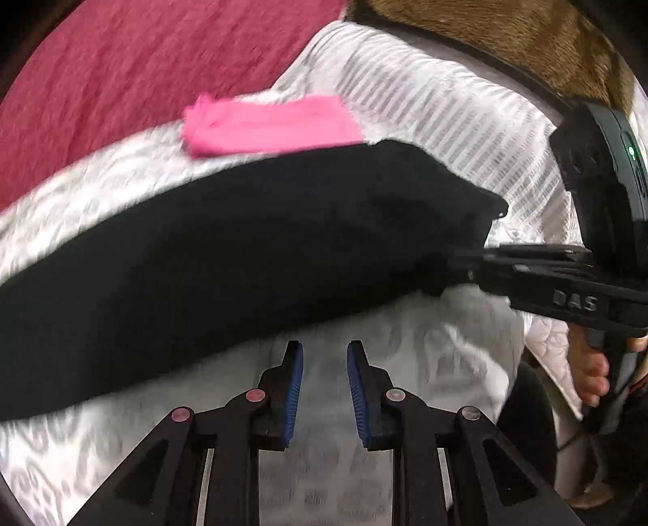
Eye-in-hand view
distance camera to the surface at x=286, y=386 = 8 cm.
the surface at x=469, y=343 distance to camera = 17 cm.
the surface at x=435, y=352 depth value = 16 cm.
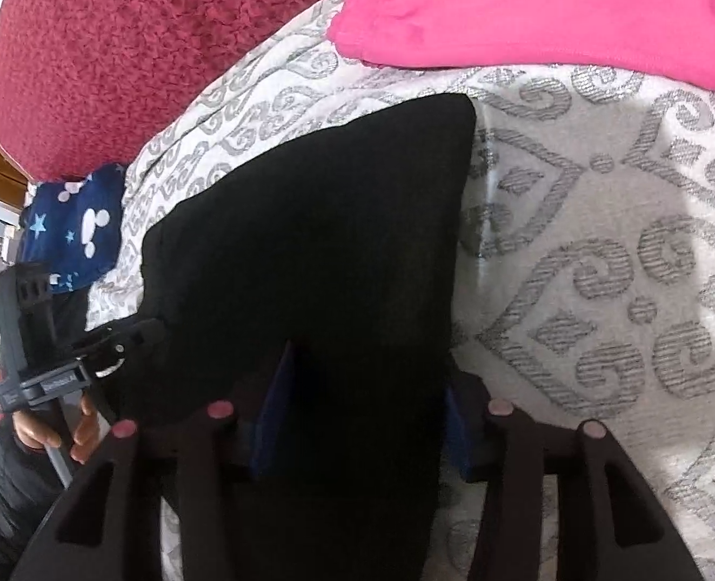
distance camera to the surface at x=407, y=58 = 16 cm.
the surface at x=569, y=468 distance to camera = 6 cm.
the surface at x=572, y=236 depth value = 9 cm.
